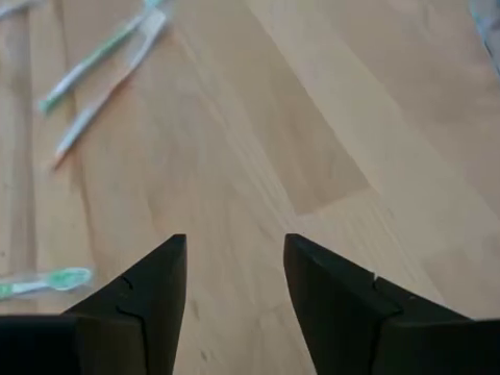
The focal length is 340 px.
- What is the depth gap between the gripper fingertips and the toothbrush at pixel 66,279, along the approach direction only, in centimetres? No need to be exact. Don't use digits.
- Nine centimetres.
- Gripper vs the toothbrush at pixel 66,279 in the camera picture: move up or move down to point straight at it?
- Down.
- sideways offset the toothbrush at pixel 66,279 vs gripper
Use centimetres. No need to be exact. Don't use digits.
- Left: ten centimetres.
